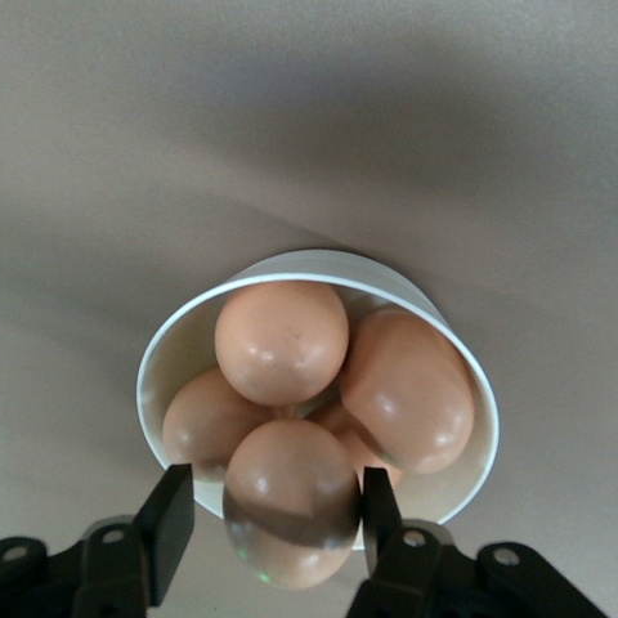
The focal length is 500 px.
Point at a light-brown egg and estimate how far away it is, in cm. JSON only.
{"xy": [404, 379], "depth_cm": 15.0}
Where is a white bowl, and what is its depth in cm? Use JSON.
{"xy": [182, 346], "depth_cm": 17.1}
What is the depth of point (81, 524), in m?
0.288
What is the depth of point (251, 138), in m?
0.163
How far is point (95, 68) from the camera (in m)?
0.158
